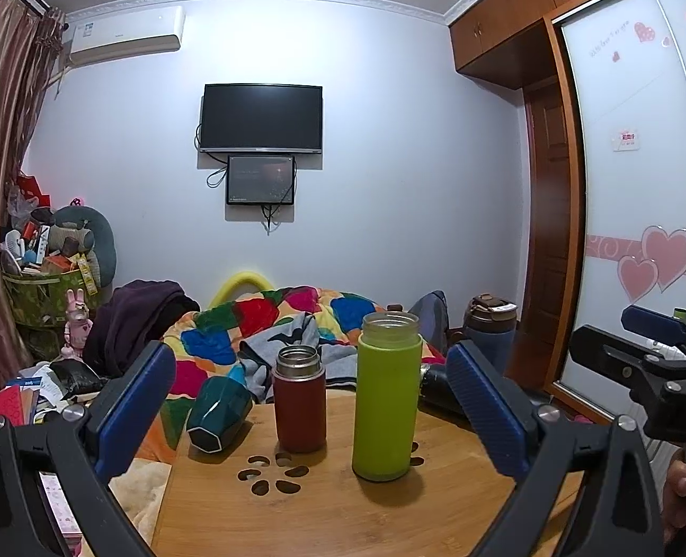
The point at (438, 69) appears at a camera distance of 200 cm.
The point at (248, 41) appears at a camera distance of 164 cm.
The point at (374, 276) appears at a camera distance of 216 cm.
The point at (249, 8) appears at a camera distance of 158 cm.
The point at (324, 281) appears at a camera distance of 209 cm.
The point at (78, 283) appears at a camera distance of 131 cm.
